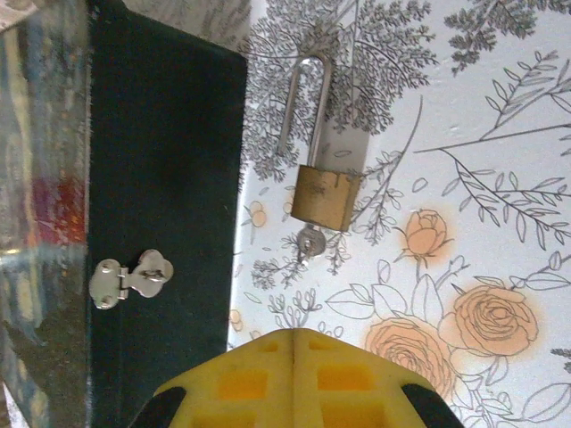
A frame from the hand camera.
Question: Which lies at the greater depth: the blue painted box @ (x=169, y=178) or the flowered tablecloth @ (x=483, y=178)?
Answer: the blue painted box

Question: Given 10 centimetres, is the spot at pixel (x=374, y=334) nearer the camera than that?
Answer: no

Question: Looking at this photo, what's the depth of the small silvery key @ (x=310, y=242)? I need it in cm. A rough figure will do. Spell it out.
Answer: eighteen centimetres

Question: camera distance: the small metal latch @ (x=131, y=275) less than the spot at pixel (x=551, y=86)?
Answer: no

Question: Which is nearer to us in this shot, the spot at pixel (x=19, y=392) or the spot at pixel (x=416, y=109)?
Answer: the spot at pixel (x=416, y=109)

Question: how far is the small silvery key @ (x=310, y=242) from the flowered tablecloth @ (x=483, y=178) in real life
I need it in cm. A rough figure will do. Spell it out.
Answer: eight centimetres

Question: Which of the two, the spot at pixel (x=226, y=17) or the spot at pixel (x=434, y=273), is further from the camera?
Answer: the spot at pixel (x=226, y=17)

